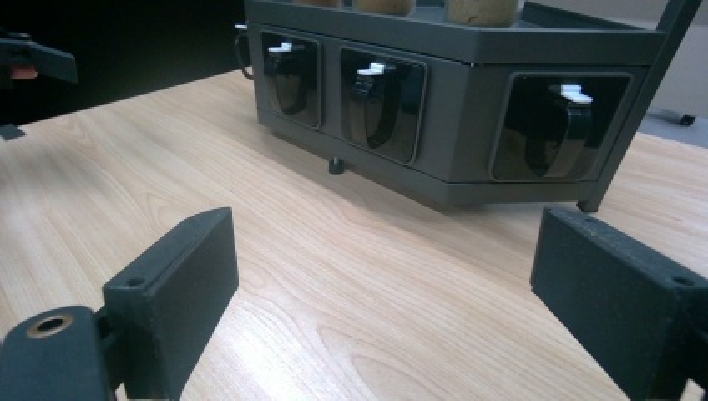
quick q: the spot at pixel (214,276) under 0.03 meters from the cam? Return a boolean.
false
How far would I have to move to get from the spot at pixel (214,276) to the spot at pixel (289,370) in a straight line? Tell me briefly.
~0.125 meters
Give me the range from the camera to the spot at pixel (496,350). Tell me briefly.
The camera is 0.201 meters from the spot at pixel (496,350).
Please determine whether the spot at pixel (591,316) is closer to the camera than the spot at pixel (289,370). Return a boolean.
true
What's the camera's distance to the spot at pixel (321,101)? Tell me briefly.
Approximately 0.340 meters.
